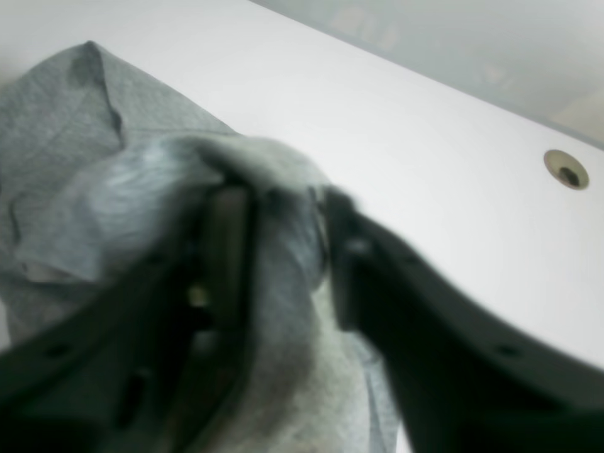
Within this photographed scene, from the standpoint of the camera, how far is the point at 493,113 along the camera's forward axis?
51.6 centimetres

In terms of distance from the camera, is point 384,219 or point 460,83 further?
point 460,83

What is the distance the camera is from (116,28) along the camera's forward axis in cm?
37.3

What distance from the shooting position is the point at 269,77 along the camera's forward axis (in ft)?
1.344

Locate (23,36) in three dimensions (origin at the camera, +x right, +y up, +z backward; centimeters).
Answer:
(-28.2, 19.3, -33.1)

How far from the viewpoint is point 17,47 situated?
324mm

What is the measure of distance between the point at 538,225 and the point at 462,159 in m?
0.120

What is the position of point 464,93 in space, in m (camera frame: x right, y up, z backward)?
(0.236, 0.195, -0.518)

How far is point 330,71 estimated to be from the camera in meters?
0.449

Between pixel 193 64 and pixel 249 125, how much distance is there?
0.332ft

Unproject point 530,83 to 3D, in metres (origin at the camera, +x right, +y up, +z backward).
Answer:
(0.344, 0.216, -0.535)

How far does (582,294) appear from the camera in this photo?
0.399 metres

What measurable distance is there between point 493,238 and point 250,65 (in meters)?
0.345

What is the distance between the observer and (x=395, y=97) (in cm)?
46.3

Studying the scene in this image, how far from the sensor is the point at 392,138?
0.424 meters

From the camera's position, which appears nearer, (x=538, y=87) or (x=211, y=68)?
(x=211, y=68)

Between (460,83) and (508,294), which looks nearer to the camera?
(508,294)

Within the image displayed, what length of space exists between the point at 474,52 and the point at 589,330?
391 millimetres

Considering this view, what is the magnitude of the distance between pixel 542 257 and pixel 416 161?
0.585 ft

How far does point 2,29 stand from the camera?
0.328m

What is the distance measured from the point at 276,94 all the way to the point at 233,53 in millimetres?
77
